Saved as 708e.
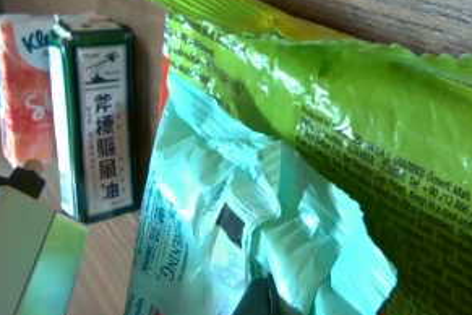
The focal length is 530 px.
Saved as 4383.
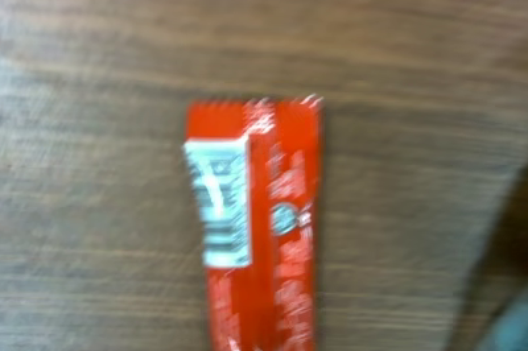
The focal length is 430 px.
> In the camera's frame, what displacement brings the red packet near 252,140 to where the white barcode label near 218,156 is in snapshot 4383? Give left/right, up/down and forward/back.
left by 0.9 centimeters; down by 0.4 centimeters; back by 0.0 centimeters
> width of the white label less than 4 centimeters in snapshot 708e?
yes
